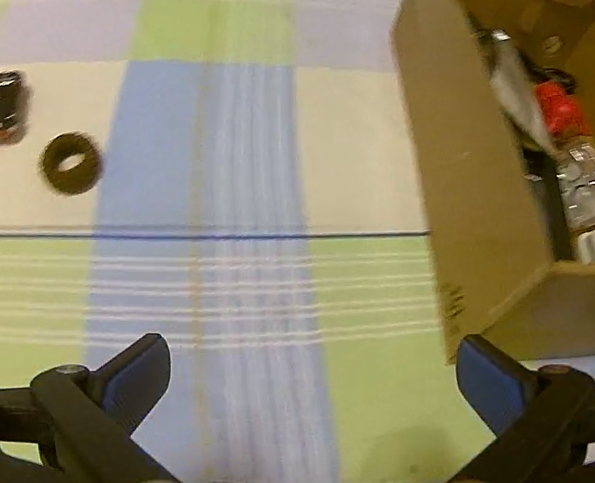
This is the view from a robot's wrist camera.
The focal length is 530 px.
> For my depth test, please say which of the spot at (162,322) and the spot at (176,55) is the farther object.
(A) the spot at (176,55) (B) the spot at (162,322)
A
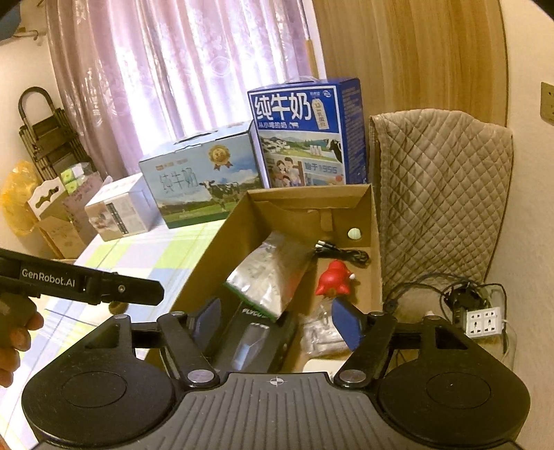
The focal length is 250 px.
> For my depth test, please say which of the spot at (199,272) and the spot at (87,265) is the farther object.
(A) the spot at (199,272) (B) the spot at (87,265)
B
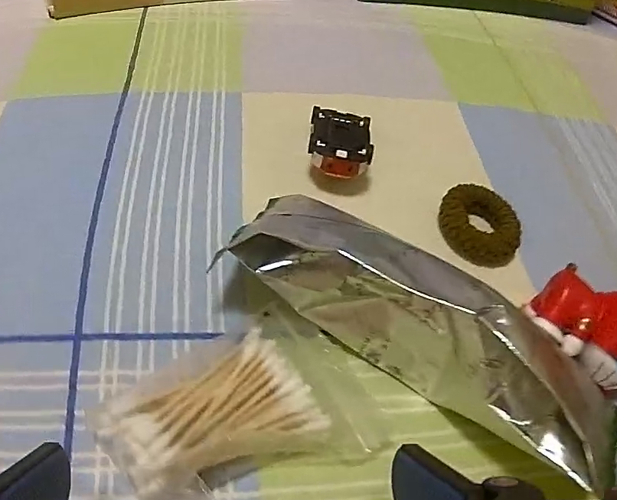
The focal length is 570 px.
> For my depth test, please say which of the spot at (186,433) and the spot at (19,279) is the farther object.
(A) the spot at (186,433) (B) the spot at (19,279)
B
